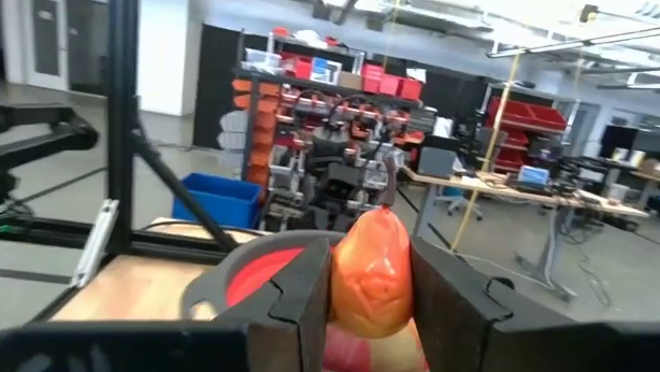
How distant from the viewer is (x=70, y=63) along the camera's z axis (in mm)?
4878

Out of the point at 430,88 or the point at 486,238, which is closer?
the point at 486,238

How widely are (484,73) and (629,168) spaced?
7.696 ft

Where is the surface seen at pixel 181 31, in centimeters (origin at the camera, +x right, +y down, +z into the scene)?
(-207.6, -215.1, 483.9)

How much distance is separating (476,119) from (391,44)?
64.29 inches

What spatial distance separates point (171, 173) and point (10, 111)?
1.117ft

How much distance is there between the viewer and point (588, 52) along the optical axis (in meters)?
4.70

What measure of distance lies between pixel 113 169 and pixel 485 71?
5558 mm

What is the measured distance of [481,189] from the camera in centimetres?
226.0

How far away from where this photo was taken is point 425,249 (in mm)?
92

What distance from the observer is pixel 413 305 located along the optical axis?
3.65 inches

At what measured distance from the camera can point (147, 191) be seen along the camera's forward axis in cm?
297.8

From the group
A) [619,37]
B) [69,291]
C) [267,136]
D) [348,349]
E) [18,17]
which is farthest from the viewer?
[18,17]

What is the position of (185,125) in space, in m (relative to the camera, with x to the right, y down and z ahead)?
(-2.068, -0.869, 4.964)

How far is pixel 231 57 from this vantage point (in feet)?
13.89

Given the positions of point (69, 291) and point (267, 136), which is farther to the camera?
point (267, 136)

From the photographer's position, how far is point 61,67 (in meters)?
4.86

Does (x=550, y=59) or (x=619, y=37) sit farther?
(x=550, y=59)

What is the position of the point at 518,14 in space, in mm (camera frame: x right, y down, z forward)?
(2354, -2139, 4301)

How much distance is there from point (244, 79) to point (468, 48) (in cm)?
388.1

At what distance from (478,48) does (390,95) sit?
3.71 metres

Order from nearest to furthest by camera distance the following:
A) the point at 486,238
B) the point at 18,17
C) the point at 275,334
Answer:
the point at 275,334, the point at 486,238, the point at 18,17

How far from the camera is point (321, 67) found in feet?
7.26
